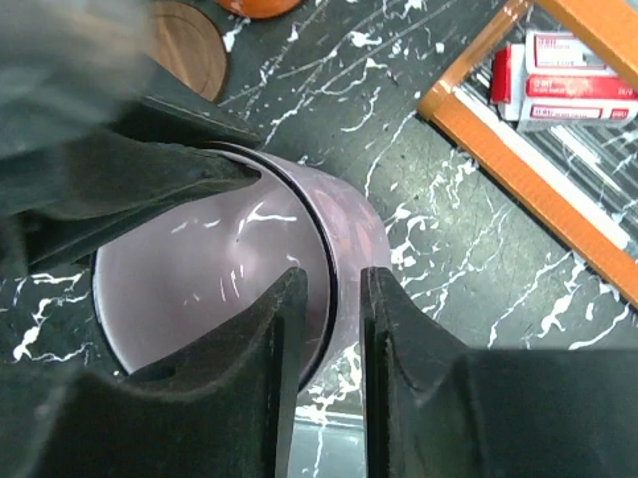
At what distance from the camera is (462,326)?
360 mm

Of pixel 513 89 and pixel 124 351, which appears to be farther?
pixel 513 89

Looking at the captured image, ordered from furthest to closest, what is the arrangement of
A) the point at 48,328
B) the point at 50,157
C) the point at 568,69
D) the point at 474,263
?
the point at 48,328, the point at 474,263, the point at 568,69, the point at 50,157

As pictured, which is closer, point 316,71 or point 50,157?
point 50,157

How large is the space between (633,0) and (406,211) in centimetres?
19.6

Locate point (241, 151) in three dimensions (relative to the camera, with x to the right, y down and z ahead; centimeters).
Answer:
(-2.4, -2.8, 16.4)

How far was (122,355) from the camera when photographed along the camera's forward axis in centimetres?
18.3

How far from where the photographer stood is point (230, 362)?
3.18 inches

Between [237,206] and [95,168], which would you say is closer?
[95,168]

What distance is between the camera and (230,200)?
0.225 meters

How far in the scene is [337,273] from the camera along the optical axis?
0.157 meters

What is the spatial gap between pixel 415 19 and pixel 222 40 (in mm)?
136

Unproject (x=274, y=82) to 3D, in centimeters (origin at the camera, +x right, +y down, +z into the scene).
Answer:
(-3.1, -11.1, 36.7)

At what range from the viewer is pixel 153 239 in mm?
206

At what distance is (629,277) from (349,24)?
0.253 m

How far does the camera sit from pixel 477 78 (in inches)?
13.50

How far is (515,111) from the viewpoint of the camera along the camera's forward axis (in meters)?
0.322

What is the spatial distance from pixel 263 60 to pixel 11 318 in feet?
0.882

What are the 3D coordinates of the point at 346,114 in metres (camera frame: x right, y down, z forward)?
(0.020, -0.088, 0.361)

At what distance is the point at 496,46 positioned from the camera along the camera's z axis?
1.096ft

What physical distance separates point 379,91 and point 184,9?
0.490 feet

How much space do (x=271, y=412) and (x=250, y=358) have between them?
0.016 meters

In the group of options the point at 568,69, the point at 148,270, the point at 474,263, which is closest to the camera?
the point at 148,270
